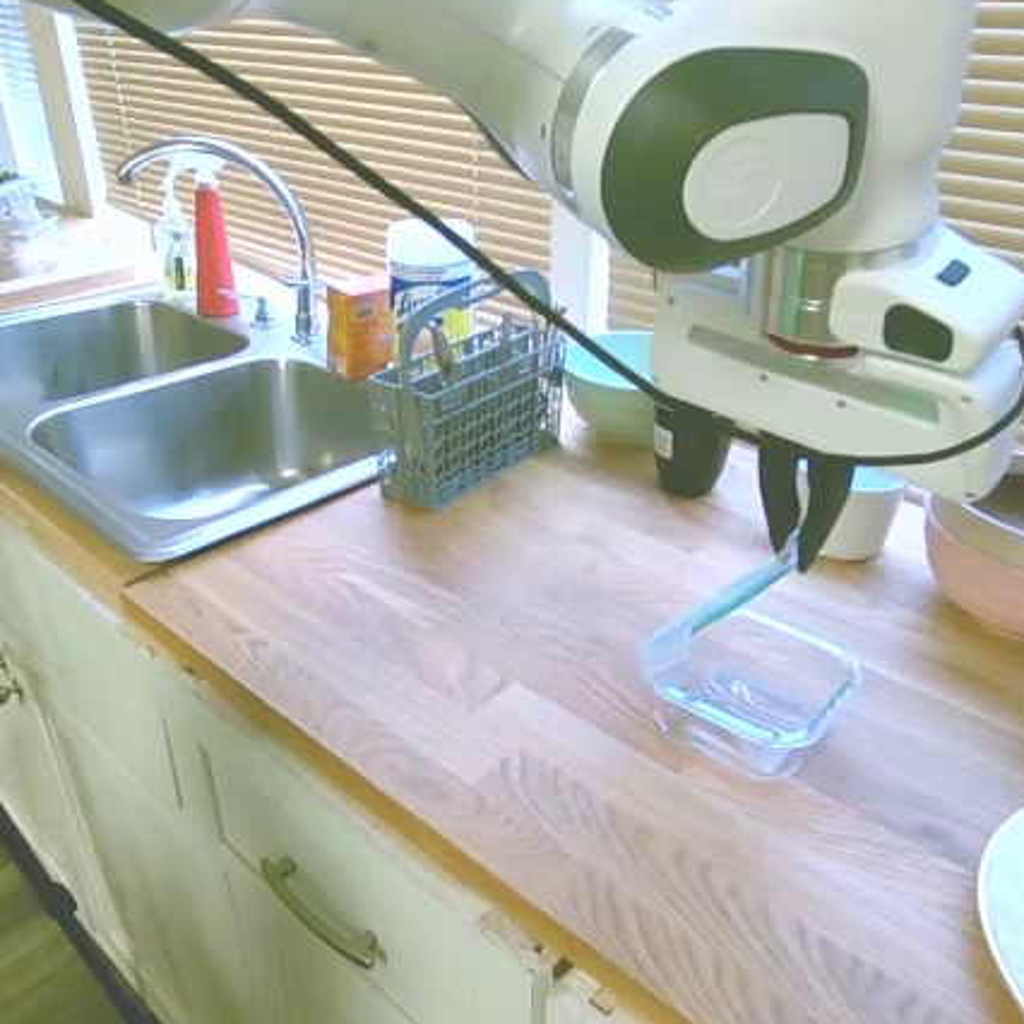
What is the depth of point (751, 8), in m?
0.338
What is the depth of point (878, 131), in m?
0.372
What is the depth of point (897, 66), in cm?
35.7
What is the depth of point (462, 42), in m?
0.405
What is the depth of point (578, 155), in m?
0.366
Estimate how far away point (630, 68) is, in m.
0.342
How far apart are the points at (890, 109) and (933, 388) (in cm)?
13.1
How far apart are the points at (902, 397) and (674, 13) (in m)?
0.209
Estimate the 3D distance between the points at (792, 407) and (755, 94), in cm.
20.1
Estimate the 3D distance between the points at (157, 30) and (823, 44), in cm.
23.1
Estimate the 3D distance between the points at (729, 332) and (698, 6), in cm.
18.8
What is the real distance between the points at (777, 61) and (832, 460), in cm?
23.1
